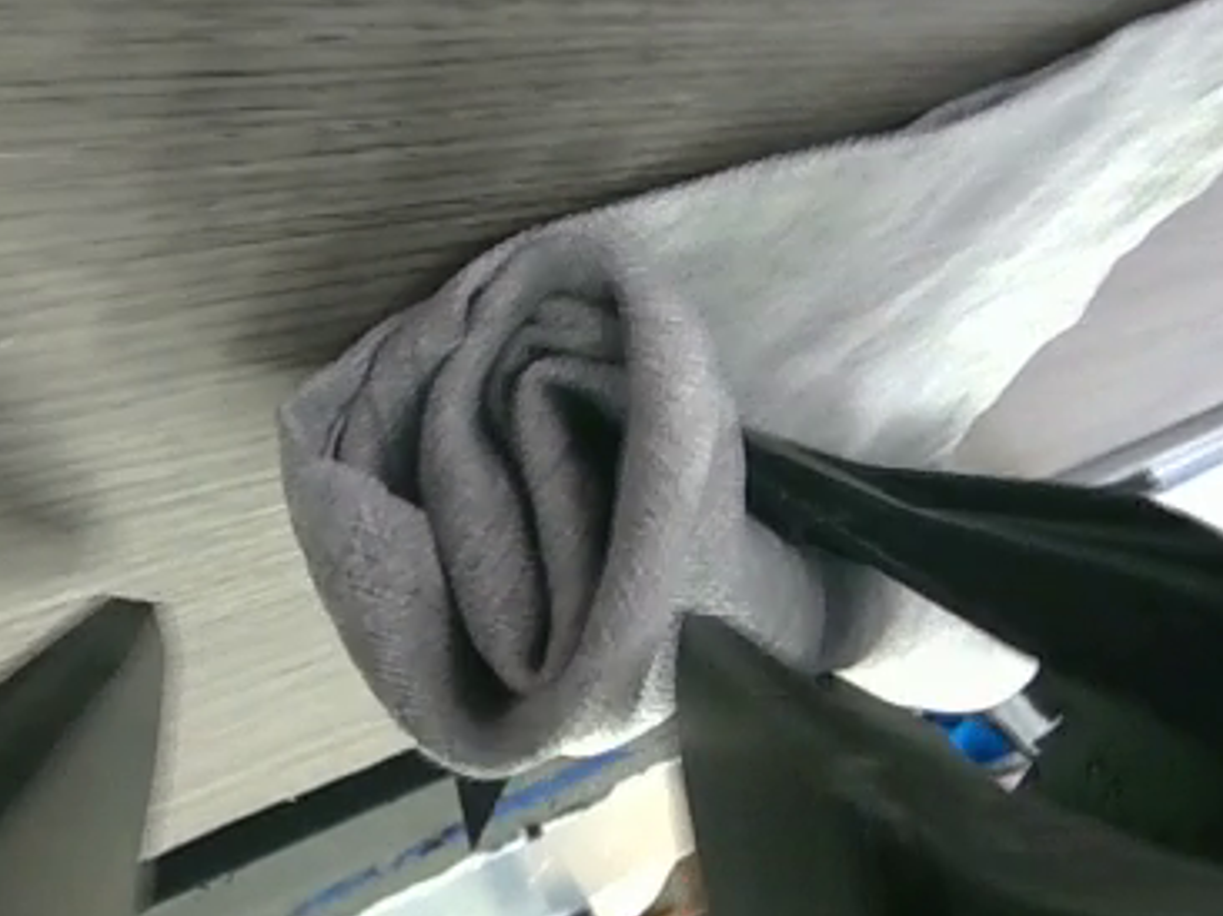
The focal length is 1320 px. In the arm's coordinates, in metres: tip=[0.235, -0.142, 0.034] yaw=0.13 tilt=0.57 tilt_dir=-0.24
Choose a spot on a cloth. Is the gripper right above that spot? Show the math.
Cloth: at (519, 456)
Going straight down, the gripper lands at: (414, 622)
Offset right in the picture ≈ 0.017 m
Offset up in the picture ≈ 0.016 m
Picture right, in the arm's axes = (cos(yaw), sin(yaw)) = (cos(0.13), sin(0.13)) = (0.992, 0.130)
Picture up, in the arm's axes = (-sin(yaw), cos(yaw)) = (-0.130, 0.992)
Move = offset right × picture right + offset up × picture up = 0.017 × (0.992, 0.130) + 0.016 × (-0.130, 0.992) = (0.015, 0.018) m
New position = tip + move = (0.235, -0.142) + (0.015, 0.018) = (0.250, -0.124) m
Length of the move = √(0.015² + 0.018²) = 0.023 m
Lined up (within 0.02 m)? 0.023 ≥ 0.02, so no
